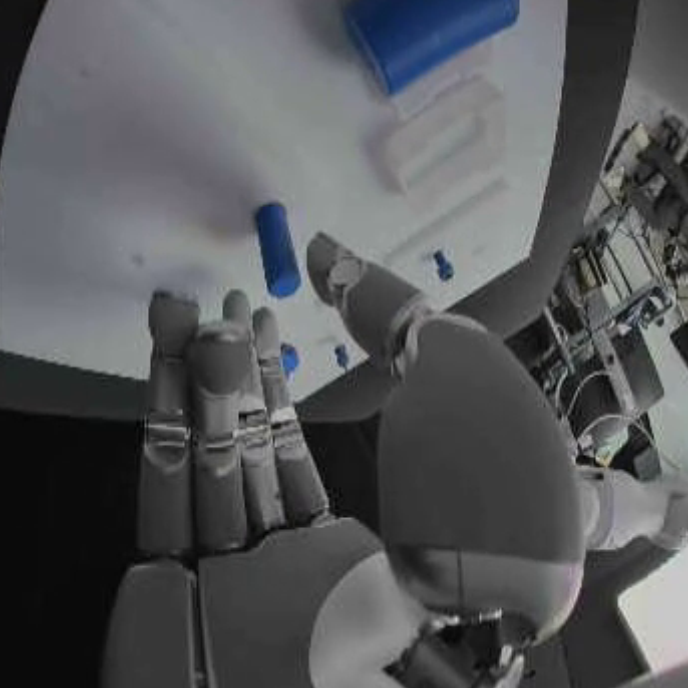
I want to know how far point (362, 382) is from the camera. Answer in m. Reply in plain English. -> Close to 0.488 m.
I want to know how far point (564, 301) is from the camera. Answer in m. Reply in plain English. -> Close to 1.107 m.
I want to know how far point (458, 139) is from the camera. Answer in m. Reply in plain English. -> Close to 0.139 m.
I want to know how far point (440, 119) is from the camera. Answer in m. Reply in plain English. -> Close to 0.117 m.
I want to know how far point (506, 267) is from the camera. Answer in m. Reply in plain English. -> Close to 0.301 m.
I want to know how far point (372, 111) is from the camera. Answer in m. Reply in plain English. -> Close to 0.115 m.
